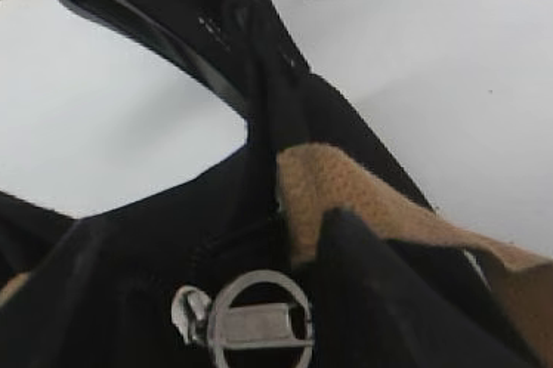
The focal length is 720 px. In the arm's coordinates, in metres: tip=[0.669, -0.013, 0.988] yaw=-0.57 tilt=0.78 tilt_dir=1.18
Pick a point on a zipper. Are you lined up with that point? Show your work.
Zipper: pixel (250, 328)
Going straight down, the gripper lands at: (235, 290)
Error right in the image ≈ 0.003 m
Error up in the image ≈ -0.006 m
Image right, in the arm's axes = (cos(yaw), sin(yaw)) = (cos(-0.57), sin(-0.57)) = (0.842, -0.540)
Image up, in the arm's axes = (-sin(yaw), cos(yaw)) = (0.540, 0.842)
Move = error right × image right + error up × image up = 0.003 × (0.842, -0.540) + (-0.006) × (0.540, 0.842) = (-0.001, -0.007) m
New position = tip + move = (0.669, -0.013) + (-0.001, -0.007) = (0.668, -0.020) m
Length of the move = √((-0.001)² + (-0.007)²) = 0.007 m
Lined up (within 0.02 m)? 0.007 < 0.02, so yes
